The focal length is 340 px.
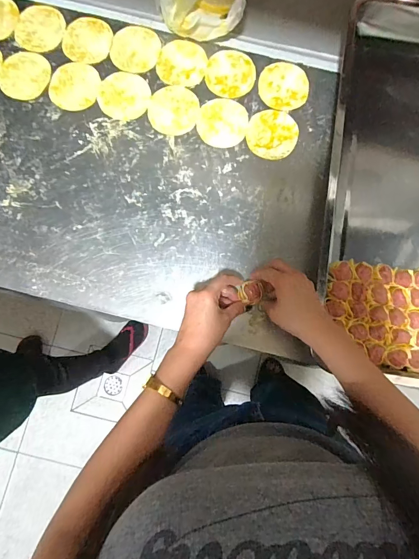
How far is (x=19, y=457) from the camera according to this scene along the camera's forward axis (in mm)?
1243

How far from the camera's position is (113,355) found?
45.81 inches

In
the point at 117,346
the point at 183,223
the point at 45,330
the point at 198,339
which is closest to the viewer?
the point at 198,339

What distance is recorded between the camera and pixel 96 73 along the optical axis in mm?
568

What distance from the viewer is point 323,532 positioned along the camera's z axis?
0.574 feet

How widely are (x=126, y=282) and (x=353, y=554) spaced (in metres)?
0.427

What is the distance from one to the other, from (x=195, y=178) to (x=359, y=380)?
1.233 feet

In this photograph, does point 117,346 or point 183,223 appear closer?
point 183,223

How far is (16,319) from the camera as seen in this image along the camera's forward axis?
1.386 meters

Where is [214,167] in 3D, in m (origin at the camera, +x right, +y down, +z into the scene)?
(0.009, -0.182, 0.546)

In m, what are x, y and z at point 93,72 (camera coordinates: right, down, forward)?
(-0.193, -0.345, 0.568)

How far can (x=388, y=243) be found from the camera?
52.4 cm

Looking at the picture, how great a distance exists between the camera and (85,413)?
1282 mm

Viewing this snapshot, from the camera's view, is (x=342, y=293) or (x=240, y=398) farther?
(x=240, y=398)

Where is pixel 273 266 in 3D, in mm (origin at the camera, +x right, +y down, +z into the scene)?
(90, -18, 466)

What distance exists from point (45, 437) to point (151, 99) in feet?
4.078

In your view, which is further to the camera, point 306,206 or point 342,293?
point 306,206

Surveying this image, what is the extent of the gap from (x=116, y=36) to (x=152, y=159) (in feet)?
0.752

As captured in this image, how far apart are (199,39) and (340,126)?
28.8cm

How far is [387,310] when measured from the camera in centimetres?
47.3

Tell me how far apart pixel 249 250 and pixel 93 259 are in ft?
0.793

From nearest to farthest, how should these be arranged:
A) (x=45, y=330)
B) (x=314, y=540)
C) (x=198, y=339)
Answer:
(x=314, y=540) < (x=198, y=339) < (x=45, y=330)

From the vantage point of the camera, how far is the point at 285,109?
1.823 ft
